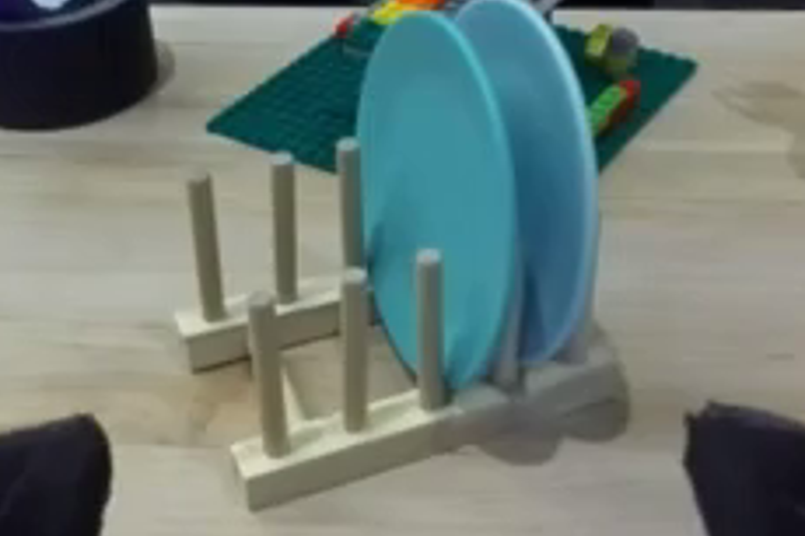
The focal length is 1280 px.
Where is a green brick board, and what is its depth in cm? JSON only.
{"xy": [292, 113], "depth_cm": 55.8}
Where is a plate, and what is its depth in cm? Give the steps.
Location: (432, 134)
Edge pixels: (428, 14), (451, 388)
Span in pixels = sqrt((451 - 428)^2 + (388 - 14)^2) = 375 px
Physical span: about 11.0 cm
Depth = focal length * physical span / span in pixels = 1280 * 11.0 / 375 = 37.5 cm
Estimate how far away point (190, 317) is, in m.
0.430
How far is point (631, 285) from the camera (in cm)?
46.5
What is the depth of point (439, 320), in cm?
37.0
